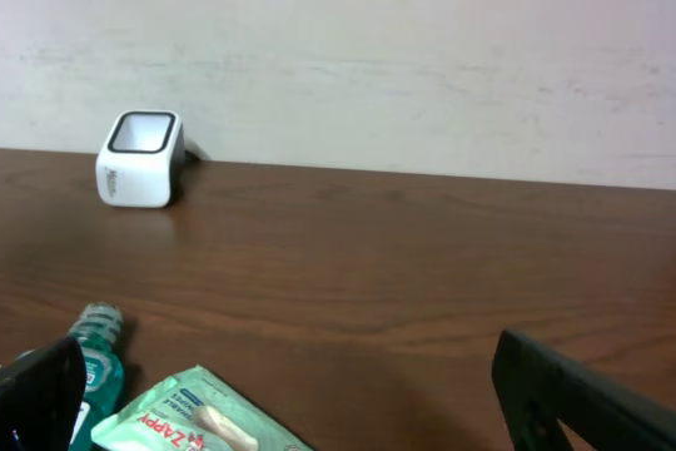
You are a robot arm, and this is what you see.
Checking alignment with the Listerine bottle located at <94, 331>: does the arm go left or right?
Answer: left
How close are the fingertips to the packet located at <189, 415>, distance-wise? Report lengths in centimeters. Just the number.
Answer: 15.8
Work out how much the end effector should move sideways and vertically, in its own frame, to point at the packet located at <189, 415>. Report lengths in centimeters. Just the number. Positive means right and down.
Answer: (-5.2, 12.0)
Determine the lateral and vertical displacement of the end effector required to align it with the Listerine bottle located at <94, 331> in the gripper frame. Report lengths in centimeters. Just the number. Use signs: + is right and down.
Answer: (-13.1, 11.3)
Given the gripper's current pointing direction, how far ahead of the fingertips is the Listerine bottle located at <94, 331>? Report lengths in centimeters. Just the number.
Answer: 15.1
